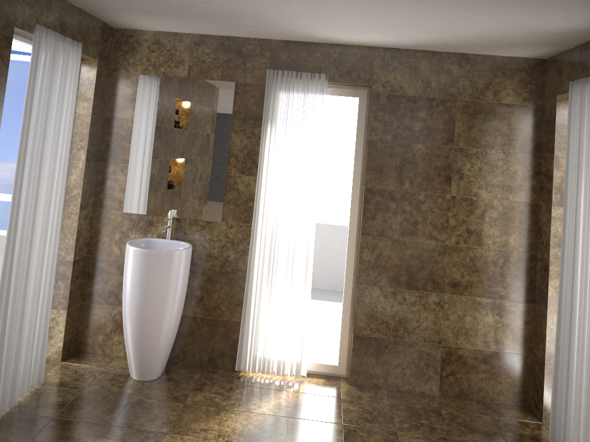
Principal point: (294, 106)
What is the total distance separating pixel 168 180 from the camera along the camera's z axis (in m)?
3.82

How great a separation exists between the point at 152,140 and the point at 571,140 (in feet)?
9.64

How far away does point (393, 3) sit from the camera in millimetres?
2705

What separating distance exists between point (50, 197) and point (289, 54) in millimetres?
1933

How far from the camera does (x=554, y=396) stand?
9.95 ft

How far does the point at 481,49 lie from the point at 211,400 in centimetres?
301

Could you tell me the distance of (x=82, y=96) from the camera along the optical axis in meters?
3.73

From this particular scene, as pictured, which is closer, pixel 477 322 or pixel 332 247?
pixel 477 322

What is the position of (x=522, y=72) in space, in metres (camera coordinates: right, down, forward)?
(1.70, -0.26, 3.72)

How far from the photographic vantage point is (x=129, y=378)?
134 inches

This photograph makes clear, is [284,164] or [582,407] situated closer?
[582,407]

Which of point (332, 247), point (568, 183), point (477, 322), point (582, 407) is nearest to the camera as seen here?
point (582, 407)

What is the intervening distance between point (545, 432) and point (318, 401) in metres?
1.46

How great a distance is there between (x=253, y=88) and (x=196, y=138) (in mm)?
585

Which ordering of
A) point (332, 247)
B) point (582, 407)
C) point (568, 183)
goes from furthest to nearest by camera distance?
point (332, 247) → point (568, 183) → point (582, 407)

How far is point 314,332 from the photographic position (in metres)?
4.65

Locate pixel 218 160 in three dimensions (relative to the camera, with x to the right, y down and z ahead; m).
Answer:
(-0.59, 0.41, 3.81)

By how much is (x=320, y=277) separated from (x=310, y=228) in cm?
280

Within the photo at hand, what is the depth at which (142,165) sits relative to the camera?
385 cm

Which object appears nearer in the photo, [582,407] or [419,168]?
[582,407]

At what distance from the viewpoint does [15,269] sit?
2875 mm

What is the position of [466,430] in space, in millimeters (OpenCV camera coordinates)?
(1077, 2039, 3129)

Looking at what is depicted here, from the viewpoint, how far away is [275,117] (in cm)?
378
